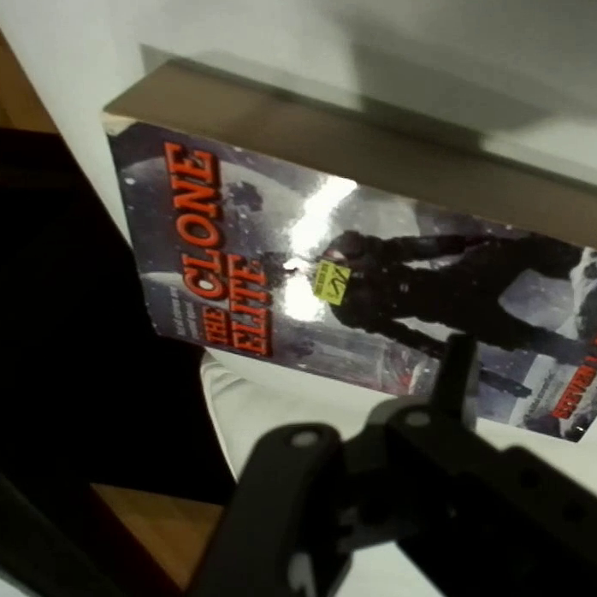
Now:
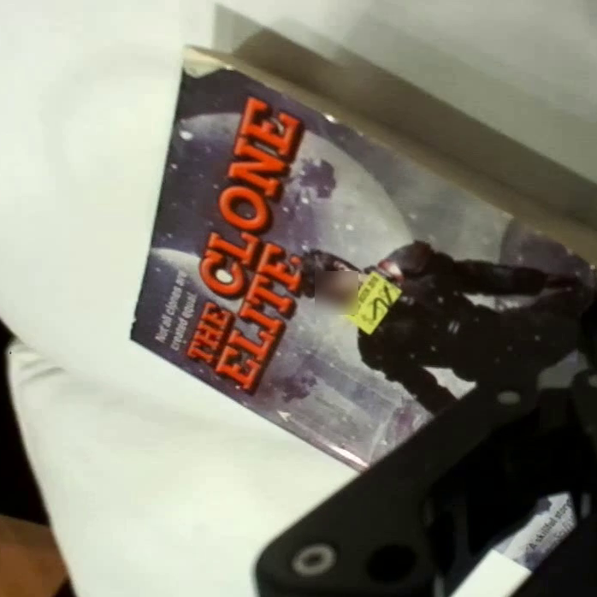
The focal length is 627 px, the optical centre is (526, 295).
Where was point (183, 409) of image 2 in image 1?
[349, 411]
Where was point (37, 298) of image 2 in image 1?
hidden
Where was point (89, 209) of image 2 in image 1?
hidden
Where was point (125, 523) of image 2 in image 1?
hidden
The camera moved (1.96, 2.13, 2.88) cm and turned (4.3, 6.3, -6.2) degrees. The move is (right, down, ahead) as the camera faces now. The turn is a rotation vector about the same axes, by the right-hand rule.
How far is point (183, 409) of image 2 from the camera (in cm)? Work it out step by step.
Same point in image 1: (349, 411)
Lens distortion: small
Without the rotation = (349, 411) rotated by (-4.3, -6.3, 6.2) degrees = (253, 441)
Parallax in x = 253 − 183 = 70 px
Pixels from centre = 253 − 526 = -273 px
Depth = (focal length × move right − pixels from centre × move ahead) ÷ parallax = (627 × 1.96 − (-273) × 2.88) ÷ 70 = (1228.92 − (-786.24)) ÷ 70 = 2015.16 ÷ 70 = 28.8 cm
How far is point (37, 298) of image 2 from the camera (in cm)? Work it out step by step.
Same point in image 1: hidden, so can't triangulate
Depth by eye ≈ 24.9 cm
